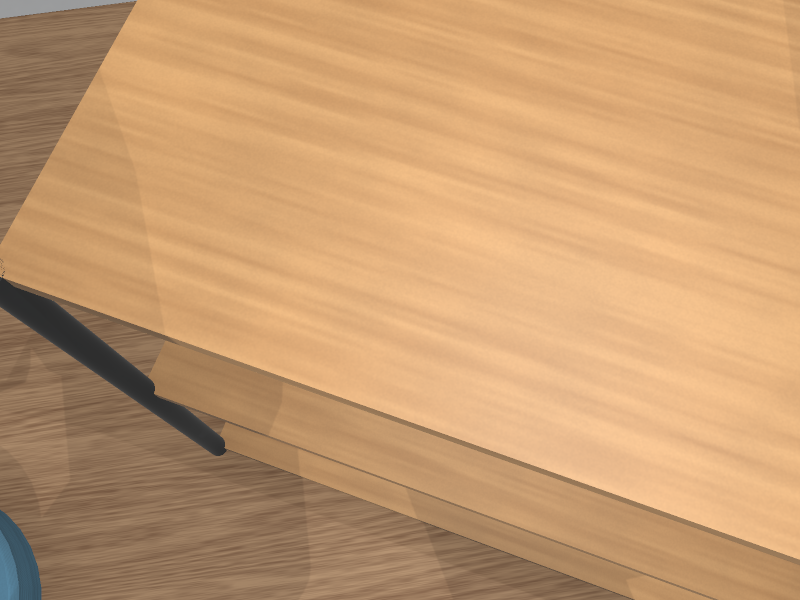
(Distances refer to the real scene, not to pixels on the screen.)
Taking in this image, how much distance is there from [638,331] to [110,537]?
14.25 inches

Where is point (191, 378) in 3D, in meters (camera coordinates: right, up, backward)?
(-0.088, -0.033, -0.353)

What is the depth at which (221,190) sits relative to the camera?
0.231m

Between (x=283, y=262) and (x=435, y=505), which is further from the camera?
(x=435, y=505)

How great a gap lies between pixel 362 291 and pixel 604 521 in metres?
0.168

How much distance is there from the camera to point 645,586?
0.449 m

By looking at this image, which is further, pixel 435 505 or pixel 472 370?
pixel 435 505

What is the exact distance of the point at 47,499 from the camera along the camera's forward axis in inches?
18.81

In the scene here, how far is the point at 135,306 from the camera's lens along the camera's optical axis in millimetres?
220

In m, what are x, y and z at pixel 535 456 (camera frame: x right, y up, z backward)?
(0.033, -0.038, -0.205)

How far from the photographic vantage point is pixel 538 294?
21.9 cm

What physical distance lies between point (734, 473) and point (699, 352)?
3.1cm

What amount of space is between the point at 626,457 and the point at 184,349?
0.213 meters

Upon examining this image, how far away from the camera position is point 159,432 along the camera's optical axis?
19.27 inches

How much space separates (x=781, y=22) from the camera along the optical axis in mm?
245

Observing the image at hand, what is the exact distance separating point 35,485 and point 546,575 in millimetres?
294

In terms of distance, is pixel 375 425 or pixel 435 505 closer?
pixel 375 425

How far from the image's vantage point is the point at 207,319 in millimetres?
218

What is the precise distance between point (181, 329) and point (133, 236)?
0.031 metres

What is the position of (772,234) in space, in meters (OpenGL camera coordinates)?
(0.099, 0.017, -0.223)

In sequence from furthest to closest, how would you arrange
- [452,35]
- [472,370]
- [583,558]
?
[583,558] > [452,35] > [472,370]

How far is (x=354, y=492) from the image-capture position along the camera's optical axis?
46.9 centimetres

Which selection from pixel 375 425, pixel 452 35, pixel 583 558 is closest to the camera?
pixel 452 35
